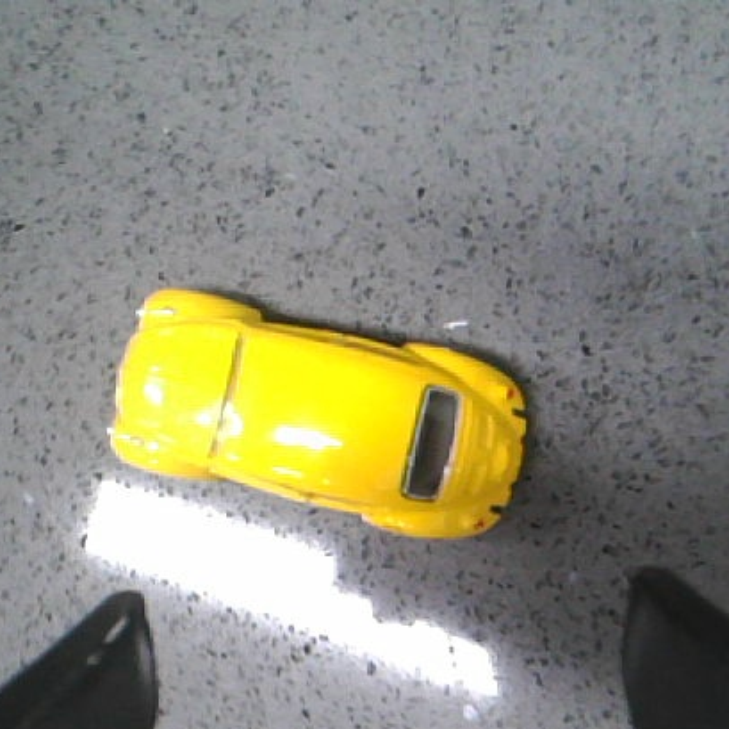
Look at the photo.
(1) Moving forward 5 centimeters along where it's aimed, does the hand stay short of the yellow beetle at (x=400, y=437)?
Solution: Yes.
